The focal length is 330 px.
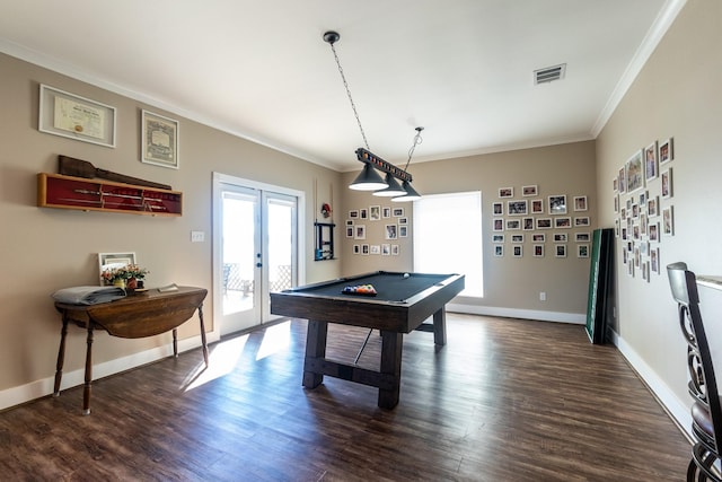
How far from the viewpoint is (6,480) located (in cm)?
165

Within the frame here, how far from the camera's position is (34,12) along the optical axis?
2104 mm

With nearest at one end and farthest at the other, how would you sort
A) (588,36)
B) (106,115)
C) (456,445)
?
(456,445) < (588,36) < (106,115)

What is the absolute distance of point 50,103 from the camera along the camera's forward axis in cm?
263

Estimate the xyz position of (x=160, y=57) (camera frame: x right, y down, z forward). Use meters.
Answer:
(-1.58, -1.45, 2.60)

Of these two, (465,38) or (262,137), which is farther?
(262,137)

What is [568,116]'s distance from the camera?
153 inches

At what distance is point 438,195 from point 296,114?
2740 millimetres

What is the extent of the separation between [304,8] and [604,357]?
13.3ft

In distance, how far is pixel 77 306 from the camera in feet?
7.85

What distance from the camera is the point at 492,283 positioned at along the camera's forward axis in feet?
16.8

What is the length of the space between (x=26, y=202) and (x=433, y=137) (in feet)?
14.0

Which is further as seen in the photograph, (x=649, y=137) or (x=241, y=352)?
(x=241, y=352)

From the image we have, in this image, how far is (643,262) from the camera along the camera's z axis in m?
2.74

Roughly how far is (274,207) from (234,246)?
3.15 ft

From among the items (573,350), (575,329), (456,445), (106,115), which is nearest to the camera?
(456,445)

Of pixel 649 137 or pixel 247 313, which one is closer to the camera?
pixel 649 137

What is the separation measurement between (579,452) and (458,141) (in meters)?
3.94

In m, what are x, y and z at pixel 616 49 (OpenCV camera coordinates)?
(1.99, -1.49, 2.56)

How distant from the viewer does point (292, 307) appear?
2465mm

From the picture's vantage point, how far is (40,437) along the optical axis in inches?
79.9

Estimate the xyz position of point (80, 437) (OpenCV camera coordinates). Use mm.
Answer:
(-1726, 1208, 2029)

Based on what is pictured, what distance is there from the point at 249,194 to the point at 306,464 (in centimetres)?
349
